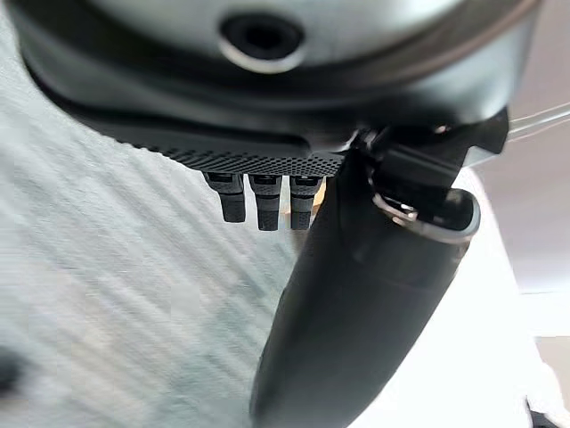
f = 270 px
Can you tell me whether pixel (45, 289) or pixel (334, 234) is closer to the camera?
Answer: pixel (334, 234)
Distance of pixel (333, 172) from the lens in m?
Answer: approximately 0.09 m
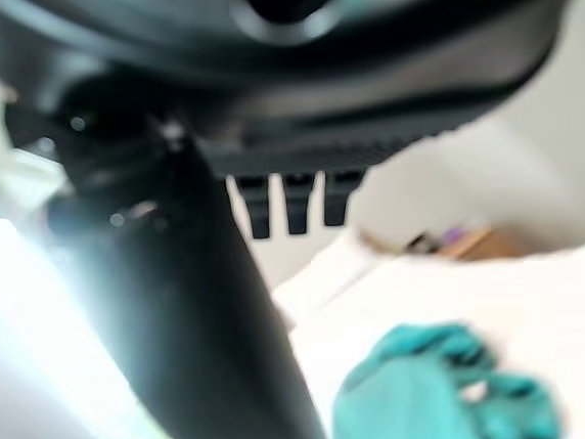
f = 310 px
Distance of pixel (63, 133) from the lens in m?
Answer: approximately 0.05 m
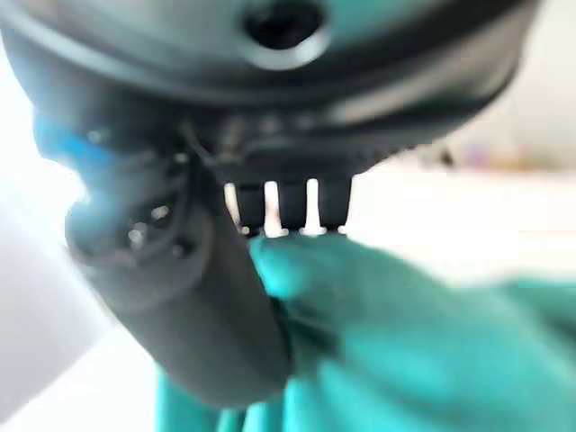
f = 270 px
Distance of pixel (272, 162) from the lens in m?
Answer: approximately 0.07 m
